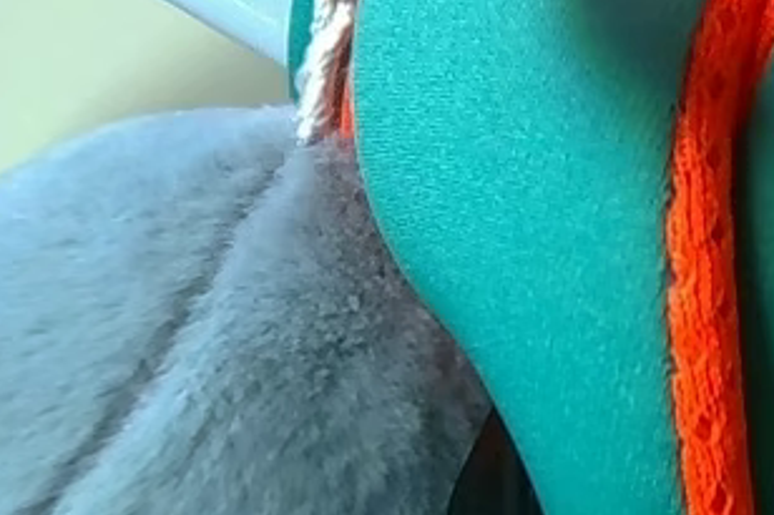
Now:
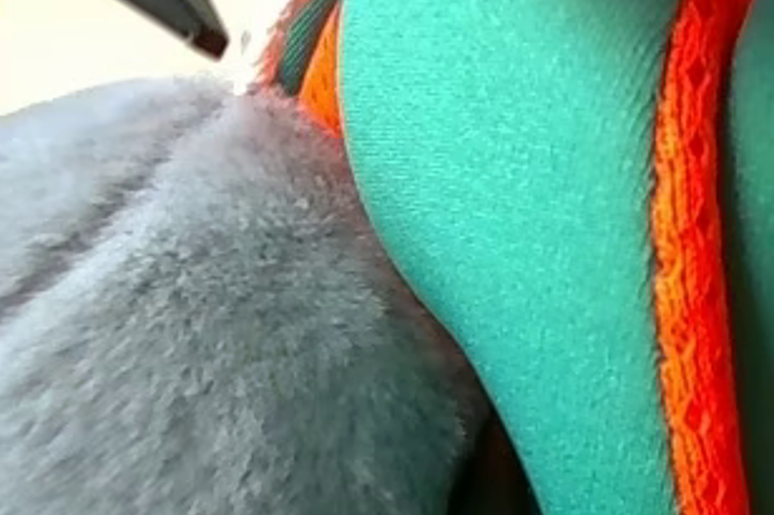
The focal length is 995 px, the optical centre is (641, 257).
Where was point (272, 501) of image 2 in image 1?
moved
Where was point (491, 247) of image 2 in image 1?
moved
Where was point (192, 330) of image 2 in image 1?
moved
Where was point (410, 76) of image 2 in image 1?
moved
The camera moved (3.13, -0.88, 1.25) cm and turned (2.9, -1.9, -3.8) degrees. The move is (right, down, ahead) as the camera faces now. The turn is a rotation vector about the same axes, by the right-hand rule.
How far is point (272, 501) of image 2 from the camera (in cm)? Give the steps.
In image 1: it moved, so can't triangulate
Estimated depth ≈ 7.9 cm
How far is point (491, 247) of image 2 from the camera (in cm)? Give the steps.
In image 1: it moved, so can't triangulate
Estimated depth ≈ 7.6 cm
